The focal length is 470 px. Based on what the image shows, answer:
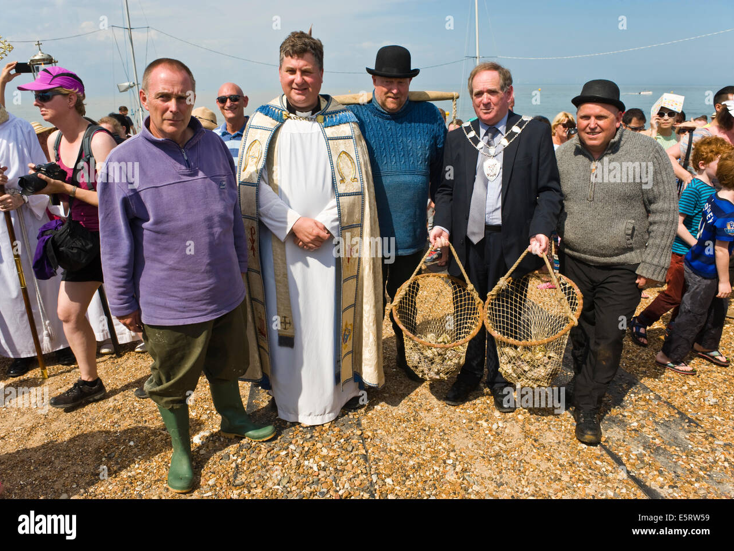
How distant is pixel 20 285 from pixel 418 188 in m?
3.72

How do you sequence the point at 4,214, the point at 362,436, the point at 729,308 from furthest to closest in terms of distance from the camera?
the point at 729,308 → the point at 4,214 → the point at 362,436

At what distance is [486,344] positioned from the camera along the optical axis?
385 cm

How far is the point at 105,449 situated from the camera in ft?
10.8

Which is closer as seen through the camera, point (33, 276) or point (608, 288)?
point (608, 288)

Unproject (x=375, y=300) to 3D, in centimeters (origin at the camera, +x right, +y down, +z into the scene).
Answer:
(6, 18, 343)

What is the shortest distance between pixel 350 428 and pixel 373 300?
3.12 feet

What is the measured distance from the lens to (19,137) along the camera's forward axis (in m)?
4.06

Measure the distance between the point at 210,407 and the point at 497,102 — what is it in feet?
10.2

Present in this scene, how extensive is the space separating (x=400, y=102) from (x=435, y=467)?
2502mm

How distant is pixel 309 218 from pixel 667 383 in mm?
3382

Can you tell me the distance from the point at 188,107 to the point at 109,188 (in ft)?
1.89

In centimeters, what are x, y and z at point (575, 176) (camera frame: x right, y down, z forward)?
(139, -66, 313)

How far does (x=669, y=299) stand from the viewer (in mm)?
4500

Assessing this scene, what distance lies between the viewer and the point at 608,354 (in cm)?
317

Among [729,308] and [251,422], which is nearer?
[251,422]

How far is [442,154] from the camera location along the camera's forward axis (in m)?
3.53

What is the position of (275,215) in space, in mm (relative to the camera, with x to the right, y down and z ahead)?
(-590, -386, 3012)

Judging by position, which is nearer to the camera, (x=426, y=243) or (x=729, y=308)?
(x=426, y=243)

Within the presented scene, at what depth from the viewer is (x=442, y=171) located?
346 cm

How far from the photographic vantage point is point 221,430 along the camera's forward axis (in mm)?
3389

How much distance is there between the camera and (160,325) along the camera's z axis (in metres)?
2.56

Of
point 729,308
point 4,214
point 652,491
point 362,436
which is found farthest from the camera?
point 729,308
